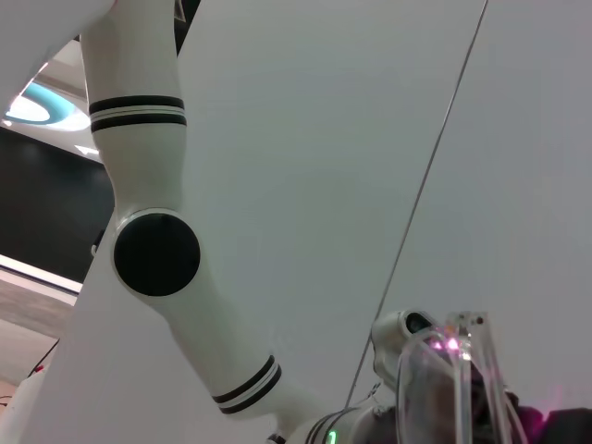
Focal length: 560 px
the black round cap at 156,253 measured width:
5.7 cm
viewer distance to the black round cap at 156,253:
38.1 cm
